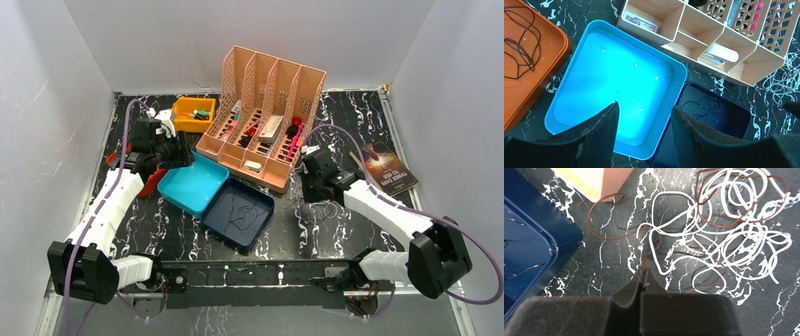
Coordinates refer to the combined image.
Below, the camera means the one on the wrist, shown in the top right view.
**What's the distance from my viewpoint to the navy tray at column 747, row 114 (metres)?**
Roughly 0.351 m.

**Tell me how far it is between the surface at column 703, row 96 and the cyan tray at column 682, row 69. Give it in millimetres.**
Roughly 112 mm.

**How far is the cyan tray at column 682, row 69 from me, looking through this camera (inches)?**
Roughly 11.6 in.

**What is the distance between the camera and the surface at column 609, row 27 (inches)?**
Roughly 9.8 in.

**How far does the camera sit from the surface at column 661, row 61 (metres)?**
Roughly 0.328 m.

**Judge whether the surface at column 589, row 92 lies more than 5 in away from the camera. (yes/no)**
Yes.

